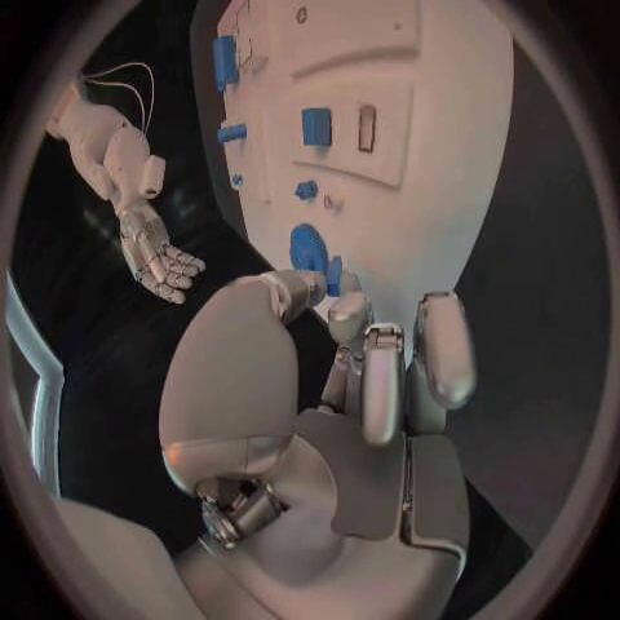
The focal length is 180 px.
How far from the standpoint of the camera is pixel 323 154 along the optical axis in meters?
0.114

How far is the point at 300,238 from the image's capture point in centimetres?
18.1

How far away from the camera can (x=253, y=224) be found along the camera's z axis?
0.302 m

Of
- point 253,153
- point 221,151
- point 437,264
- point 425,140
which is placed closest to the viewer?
point 425,140

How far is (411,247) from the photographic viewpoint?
0.102 meters

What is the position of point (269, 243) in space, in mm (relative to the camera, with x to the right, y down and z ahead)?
(-72, -90, 286)

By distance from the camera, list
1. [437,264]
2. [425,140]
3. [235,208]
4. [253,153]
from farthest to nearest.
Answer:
[235,208]
[253,153]
[437,264]
[425,140]

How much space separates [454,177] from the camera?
0.204ft

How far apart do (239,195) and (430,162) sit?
0.326 meters

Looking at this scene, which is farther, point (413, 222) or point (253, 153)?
point (253, 153)

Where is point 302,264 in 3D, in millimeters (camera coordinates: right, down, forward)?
(-10, -40, 190)

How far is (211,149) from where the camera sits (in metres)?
0.327

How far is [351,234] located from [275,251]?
17.0 cm

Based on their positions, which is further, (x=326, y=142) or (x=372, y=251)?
(x=372, y=251)

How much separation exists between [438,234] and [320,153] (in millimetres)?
95

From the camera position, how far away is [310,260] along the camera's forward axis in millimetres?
178

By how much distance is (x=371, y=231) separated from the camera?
122mm

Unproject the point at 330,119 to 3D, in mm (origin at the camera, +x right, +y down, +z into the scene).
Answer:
(12, -104, 93)

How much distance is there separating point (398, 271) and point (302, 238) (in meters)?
0.100

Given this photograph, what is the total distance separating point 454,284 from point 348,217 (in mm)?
88

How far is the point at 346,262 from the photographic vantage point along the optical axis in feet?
0.524

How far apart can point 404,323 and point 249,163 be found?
234 mm

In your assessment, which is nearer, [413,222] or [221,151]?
[413,222]
